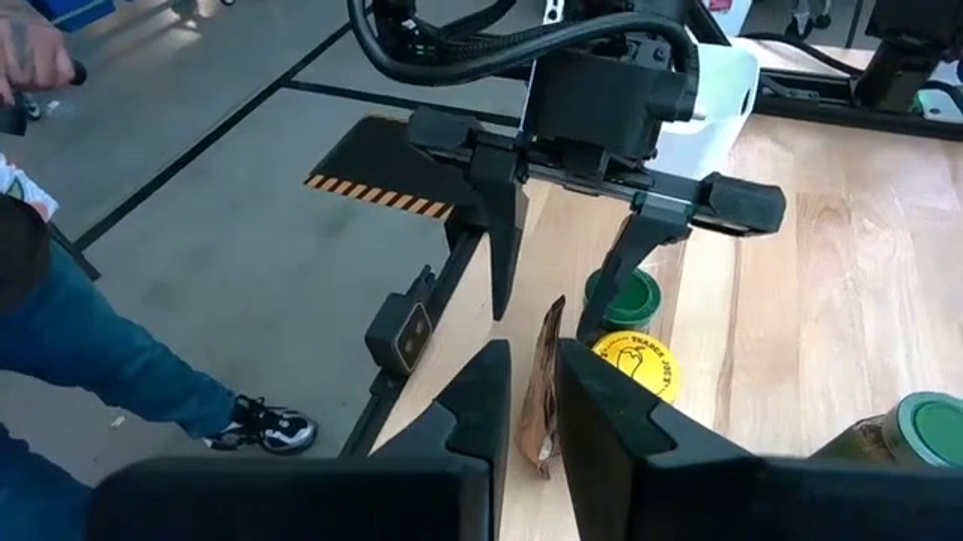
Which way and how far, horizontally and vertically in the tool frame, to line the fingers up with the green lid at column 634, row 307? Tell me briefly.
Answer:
Move 7.7 centimeters right and 6.3 centimeters down.
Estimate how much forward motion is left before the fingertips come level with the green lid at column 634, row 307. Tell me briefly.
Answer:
16.3 centimeters from the fingertips.
